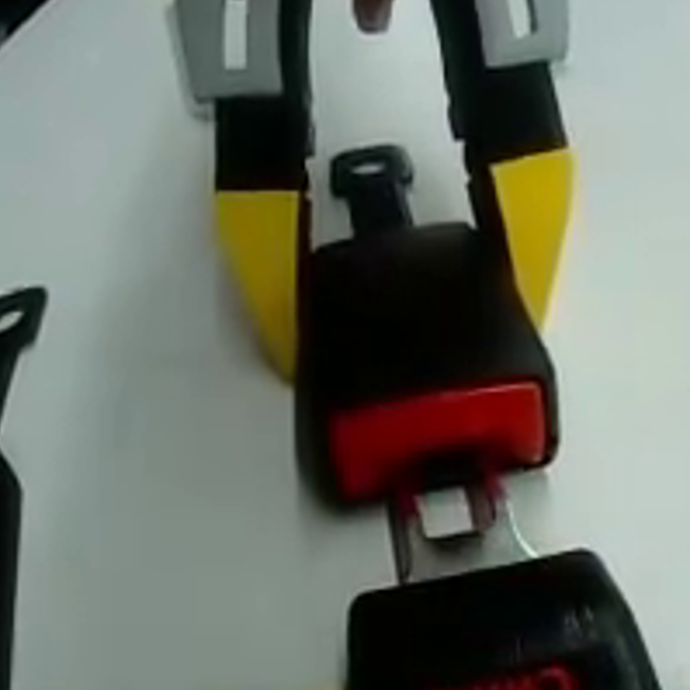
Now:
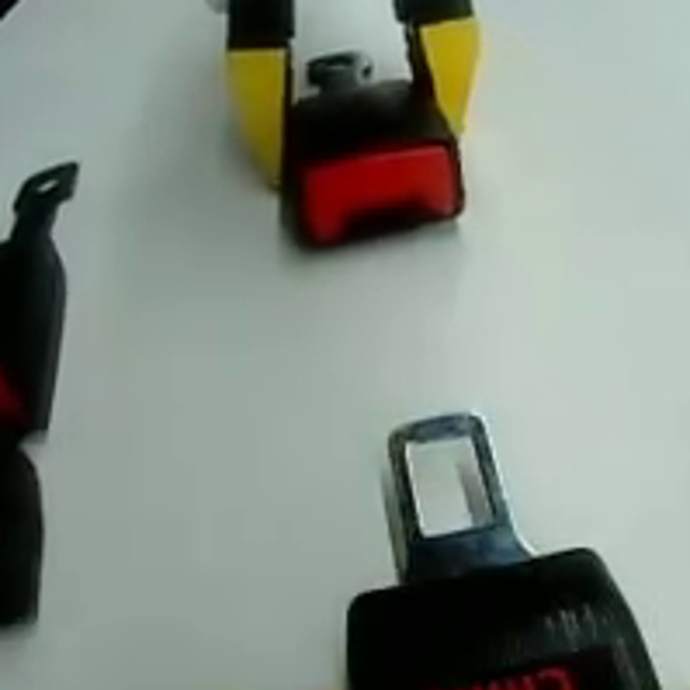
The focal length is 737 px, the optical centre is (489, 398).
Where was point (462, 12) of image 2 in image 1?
[551, 140]
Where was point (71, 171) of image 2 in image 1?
[37, 299]
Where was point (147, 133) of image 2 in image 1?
[134, 239]
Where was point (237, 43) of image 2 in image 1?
[229, 178]
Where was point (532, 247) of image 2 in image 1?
[645, 490]
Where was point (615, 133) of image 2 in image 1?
out of view
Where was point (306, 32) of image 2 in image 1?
[337, 100]
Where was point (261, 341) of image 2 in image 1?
[278, 636]
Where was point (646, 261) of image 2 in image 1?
out of view
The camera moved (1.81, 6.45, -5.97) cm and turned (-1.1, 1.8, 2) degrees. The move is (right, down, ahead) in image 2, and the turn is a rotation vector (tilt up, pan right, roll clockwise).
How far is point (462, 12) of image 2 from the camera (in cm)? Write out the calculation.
In image 1: (551, 140)
Lens distortion: too large to triangulate
Depth by eye ≈ 22.9 cm
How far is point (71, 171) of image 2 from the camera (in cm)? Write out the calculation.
In image 1: (37, 299)
Lens distortion: too large to triangulate
Depth by eye ≈ 27.7 cm
